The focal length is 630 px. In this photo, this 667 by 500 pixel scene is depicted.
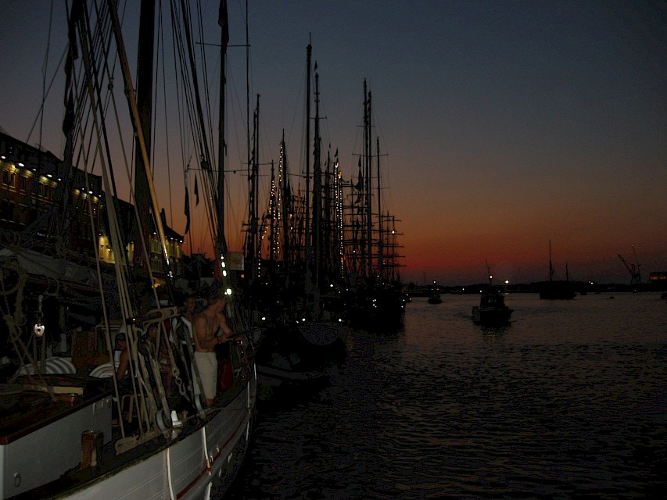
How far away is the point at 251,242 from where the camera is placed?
45094 millimetres

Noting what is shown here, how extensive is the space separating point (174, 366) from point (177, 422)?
2.48 ft

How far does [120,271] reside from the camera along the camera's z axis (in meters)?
7.03

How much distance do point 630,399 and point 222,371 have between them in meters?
17.9

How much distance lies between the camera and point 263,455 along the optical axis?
51.3 feet

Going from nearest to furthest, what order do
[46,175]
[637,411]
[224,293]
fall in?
1. [224,293]
2. [637,411]
3. [46,175]

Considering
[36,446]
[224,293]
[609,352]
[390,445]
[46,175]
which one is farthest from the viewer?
[609,352]

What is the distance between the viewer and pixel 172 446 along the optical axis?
6.54m

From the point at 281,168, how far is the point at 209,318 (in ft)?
156

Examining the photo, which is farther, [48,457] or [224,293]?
[224,293]

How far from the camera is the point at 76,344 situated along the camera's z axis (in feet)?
41.2

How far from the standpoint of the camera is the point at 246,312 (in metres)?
29.4

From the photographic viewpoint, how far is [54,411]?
6281mm

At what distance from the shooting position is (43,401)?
6.56m

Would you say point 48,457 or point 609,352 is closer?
point 48,457

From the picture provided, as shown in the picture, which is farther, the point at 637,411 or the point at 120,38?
the point at 637,411

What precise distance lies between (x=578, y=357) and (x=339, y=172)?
41.1m

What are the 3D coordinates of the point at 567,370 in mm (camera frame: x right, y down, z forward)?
(12261, 6335, 33125)

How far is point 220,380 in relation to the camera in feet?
39.3

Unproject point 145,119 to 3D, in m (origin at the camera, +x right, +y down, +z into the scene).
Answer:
(-3.55, -2.47, 11.90)

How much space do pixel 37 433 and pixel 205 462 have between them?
8.95ft

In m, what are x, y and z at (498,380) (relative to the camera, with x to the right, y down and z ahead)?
(7.61, 6.04, 29.14)

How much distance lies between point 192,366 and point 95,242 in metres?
2.43
